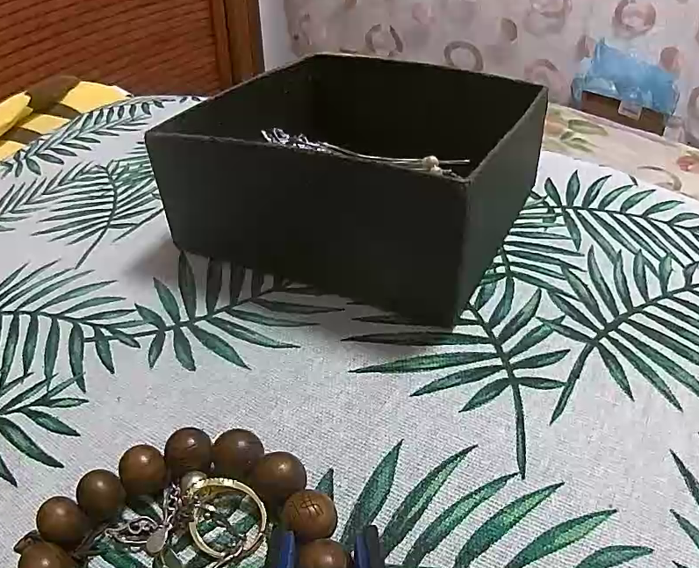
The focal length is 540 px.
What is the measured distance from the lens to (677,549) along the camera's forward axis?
0.112m

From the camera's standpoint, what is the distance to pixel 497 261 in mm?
214

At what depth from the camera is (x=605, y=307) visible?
0.629ft

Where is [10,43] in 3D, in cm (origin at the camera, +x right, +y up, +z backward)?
(-57.9, 47.3, -76.5)

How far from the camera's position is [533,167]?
241 mm

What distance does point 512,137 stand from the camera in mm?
178

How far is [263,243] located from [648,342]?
0.146 m

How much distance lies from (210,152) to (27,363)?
10.3 centimetres

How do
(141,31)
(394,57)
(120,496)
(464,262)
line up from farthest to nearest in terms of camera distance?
(394,57), (141,31), (464,262), (120,496)

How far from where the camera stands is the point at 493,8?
181.3cm

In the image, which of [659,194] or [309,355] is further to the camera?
[659,194]

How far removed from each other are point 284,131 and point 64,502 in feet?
0.684

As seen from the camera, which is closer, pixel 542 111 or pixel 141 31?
pixel 542 111

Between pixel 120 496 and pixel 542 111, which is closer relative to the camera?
pixel 120 496

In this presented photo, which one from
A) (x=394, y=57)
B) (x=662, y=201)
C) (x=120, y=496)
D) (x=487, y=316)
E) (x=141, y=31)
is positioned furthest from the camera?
(x=394, y=57)

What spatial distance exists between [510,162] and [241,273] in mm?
111

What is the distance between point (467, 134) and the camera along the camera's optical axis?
0.256m

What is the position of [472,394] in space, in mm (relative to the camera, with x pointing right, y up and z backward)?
(37, -32, -158)

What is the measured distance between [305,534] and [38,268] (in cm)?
19.4

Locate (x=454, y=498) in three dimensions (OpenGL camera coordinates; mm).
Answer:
(28, -54, -130)

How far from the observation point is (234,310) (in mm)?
194

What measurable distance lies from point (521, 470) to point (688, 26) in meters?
2.055

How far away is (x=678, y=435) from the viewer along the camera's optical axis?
0.467 ft
